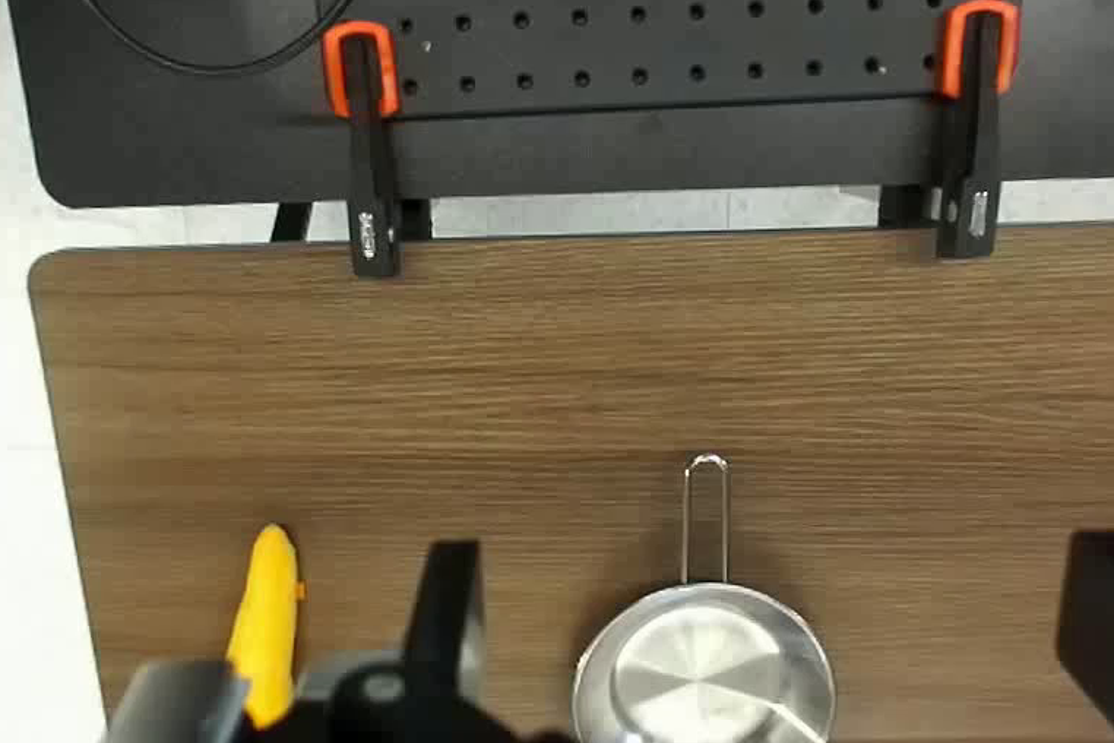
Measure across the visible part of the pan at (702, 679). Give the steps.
Real span ~ 11.9 cm
Opposite edges: (637, 599), (836, 705)
Apparent span = sqrt((836 - 637)**2 + (705 - 599)**2) = 225 px
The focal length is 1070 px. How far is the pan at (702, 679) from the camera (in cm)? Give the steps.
Depth = focal length * real span / apparent span = 1070 * 11.9 / 225 = 56.6 cm
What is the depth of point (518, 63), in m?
0.454
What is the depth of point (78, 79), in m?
0.470
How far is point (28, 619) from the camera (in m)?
1.352
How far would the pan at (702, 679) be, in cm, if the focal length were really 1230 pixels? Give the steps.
Depth = focal length * real span / apparent span = 1230 * 11.9 / 225 = 65.1 cm
